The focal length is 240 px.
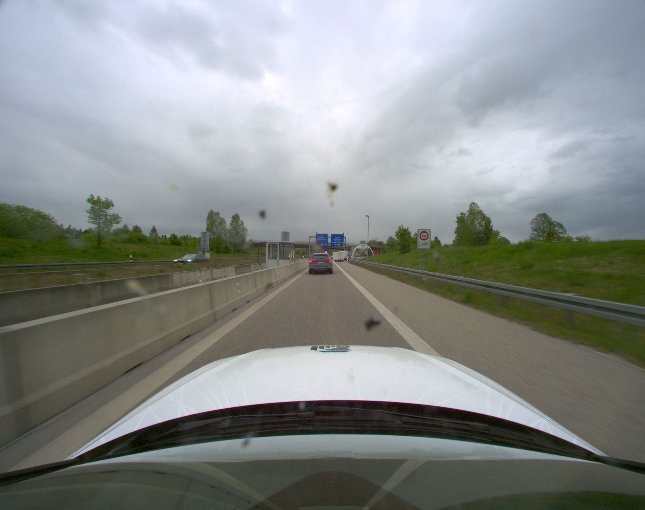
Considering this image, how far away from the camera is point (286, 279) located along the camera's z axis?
15.2 meters

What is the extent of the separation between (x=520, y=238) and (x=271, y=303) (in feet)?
60.3

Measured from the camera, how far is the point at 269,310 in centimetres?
670

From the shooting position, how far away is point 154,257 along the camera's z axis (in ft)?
121

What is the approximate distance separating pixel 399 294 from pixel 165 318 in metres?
7.36

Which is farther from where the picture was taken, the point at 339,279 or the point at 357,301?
the point at 339,279

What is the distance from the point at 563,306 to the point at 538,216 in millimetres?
67434

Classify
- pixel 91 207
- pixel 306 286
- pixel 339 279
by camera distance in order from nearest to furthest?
pixel 306 286 → pixel 339 279 → pixel 91 207

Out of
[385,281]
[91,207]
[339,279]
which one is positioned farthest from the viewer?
[91,207]

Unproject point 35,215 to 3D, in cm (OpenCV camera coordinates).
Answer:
(-4038, -519, 3340)

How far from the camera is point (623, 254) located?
1001cm

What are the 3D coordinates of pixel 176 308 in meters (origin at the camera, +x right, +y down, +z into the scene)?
(-2.73, 0.98, 4.38)

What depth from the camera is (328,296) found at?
8947mm

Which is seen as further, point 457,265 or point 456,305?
point 457,265

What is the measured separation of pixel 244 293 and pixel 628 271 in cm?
1321

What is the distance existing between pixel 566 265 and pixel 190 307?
48.7ft

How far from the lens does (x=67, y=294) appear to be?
607 centimetres

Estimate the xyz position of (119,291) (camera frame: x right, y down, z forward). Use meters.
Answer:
(-6.53, 1.19, 7.61)

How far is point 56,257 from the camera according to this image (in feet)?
78.4

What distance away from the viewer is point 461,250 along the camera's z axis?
23.4 meters

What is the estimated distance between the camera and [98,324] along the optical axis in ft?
9.50

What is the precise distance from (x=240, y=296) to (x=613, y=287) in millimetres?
11191

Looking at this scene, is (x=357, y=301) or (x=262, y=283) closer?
(x=357, y=301)
